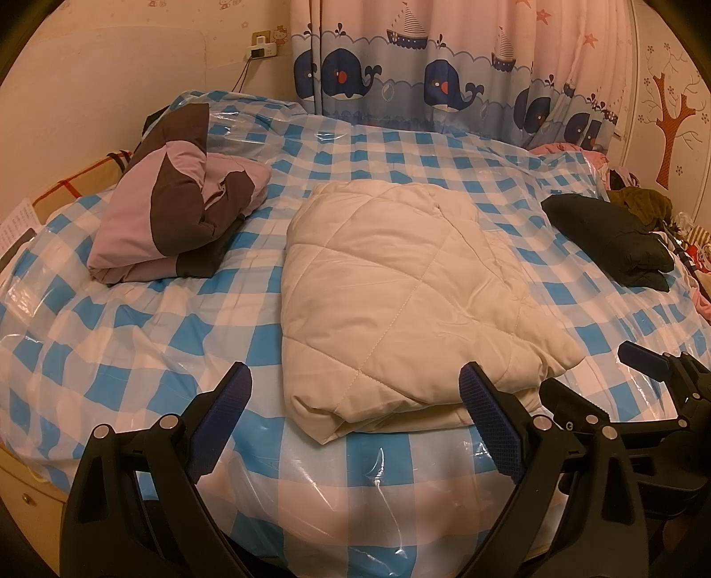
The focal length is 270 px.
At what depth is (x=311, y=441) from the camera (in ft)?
0.671

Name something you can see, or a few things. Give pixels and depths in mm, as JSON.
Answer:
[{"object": "cream jacket", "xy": [399, 285], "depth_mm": 217}, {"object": "bed", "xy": [133, 338], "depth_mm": 254}]

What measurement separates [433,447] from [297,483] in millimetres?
121

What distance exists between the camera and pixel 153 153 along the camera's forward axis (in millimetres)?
354

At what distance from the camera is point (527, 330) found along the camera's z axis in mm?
202

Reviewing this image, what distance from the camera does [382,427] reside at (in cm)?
21.0

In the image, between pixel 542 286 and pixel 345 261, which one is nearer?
pixel 345 261

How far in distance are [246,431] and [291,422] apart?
0.135 ft

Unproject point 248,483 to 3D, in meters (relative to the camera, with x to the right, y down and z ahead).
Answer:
(-0.086, 0.159, 0.168)

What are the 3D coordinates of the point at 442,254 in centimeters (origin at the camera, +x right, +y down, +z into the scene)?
(8.3, -3.2, 24.7)

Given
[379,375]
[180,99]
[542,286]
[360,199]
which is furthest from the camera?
[180,99]

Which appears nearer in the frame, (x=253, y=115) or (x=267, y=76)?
(x=253, y=115)

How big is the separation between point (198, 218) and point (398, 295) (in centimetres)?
30.2

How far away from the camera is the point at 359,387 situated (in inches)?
6.65

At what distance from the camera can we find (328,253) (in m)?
0.256

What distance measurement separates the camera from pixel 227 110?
0.657m

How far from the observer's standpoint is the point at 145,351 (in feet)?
0.811

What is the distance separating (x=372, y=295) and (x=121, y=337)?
0.319 meters
